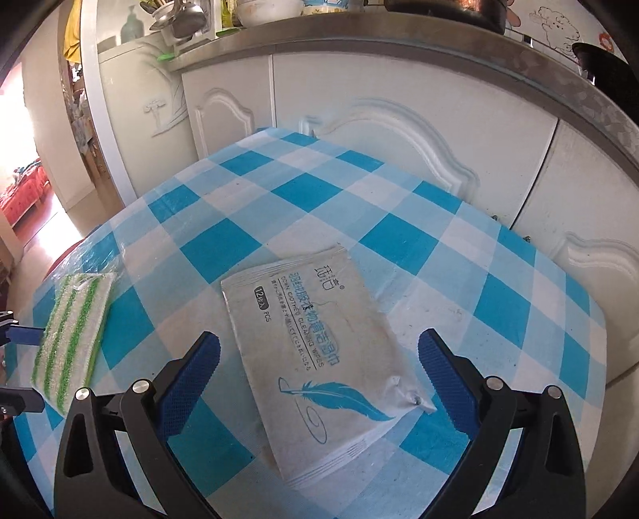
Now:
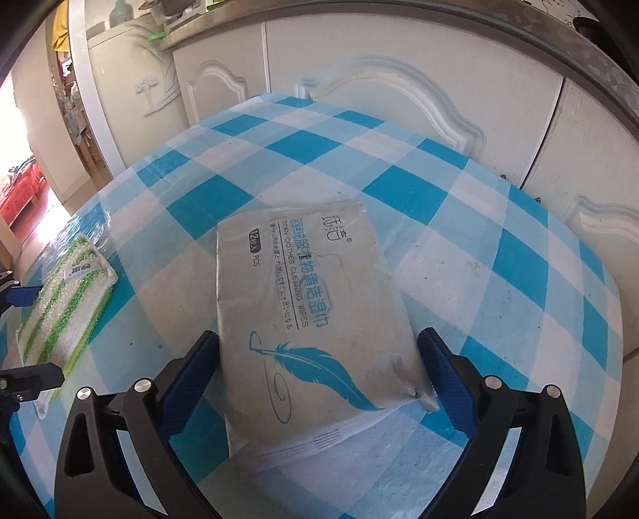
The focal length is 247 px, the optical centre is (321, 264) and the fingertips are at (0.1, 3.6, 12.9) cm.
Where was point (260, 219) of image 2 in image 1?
[262, 275]
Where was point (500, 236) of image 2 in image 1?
[484, 281]
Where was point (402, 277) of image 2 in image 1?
[392, 323]
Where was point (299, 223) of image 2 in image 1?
[296, 277]
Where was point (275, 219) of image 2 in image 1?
[275, 275]
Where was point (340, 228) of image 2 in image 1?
[332, 278]
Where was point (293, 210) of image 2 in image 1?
[291, 264]
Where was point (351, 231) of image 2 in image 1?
[341, 279]
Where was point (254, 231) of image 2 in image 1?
[258, 289]
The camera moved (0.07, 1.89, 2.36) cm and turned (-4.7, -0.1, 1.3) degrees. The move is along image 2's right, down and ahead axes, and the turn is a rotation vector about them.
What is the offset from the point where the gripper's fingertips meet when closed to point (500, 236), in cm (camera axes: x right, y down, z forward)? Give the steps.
In image 1: (484, 281)
Lens distortion: too large to triangulate
Depth ≈ 15.9 cm
Right of the camera ≈ 14.4 cm
Down from the camera ≈ -2.2 cm
From the fingertips = (right, down, depth) − fingertips = (14.4, -2.2, 15.9) − (0.1, 3.6, 12.9) = (14.3, -5.8, 3.0) cm
Would the fingertips close on that exact spot? no
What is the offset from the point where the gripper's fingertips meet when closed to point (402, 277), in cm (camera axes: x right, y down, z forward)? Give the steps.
In image 1: (392, 323)
Lens distortion: too large to triangulate
Depth ≈ 13.7 cm
Right of the camera ≈ 4.7 cm
Down from the camera ≈ 0.8 cm
From the fingertips = (right, down, depth) − fingertips = (4.7, 0.8, 13.7) − (0.1, 3.6, 12.9) = (4.6, -2.8, 0.8) cm
Would the fingertips close on that exact spot? no
